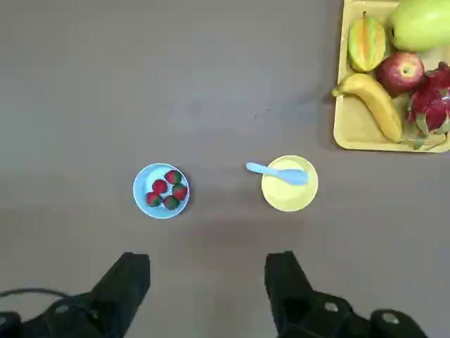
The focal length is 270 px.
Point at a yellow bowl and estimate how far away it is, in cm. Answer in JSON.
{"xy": [286, 197], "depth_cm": 61.5}
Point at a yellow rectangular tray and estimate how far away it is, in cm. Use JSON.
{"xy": [356, 132], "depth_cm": 59.9}
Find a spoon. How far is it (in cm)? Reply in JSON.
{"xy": [292, 176], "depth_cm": 59.1}
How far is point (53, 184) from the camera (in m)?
0.621
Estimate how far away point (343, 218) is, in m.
0.625
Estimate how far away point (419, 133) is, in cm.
54.5
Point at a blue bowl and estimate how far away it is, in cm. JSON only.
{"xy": [153, 172], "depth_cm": 60.2}
